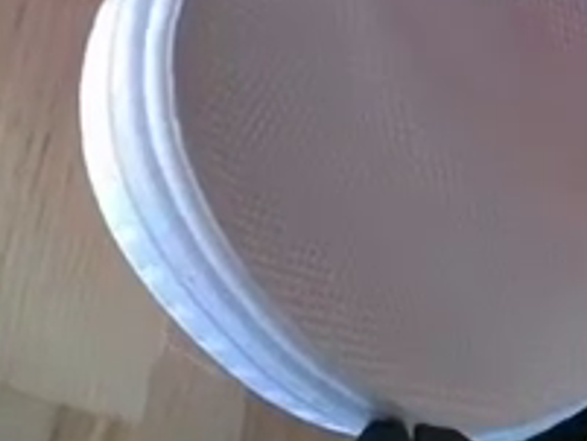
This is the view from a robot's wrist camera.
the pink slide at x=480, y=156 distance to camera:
12.7 cm
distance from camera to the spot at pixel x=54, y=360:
12.0 cm
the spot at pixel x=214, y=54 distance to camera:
11.3 cm
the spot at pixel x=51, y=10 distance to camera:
12.3 cm
